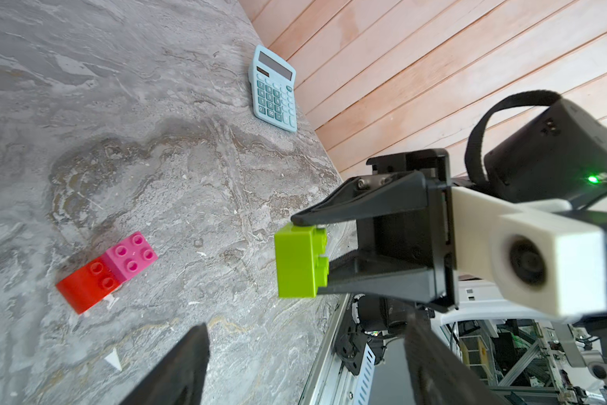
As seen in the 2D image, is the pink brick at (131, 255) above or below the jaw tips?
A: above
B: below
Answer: A
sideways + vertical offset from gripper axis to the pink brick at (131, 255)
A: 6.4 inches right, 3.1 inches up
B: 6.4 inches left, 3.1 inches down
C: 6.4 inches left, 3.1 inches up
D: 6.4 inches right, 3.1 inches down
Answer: B
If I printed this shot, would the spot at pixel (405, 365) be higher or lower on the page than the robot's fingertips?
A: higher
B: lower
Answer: B
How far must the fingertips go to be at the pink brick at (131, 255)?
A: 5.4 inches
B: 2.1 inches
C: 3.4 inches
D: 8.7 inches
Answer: D
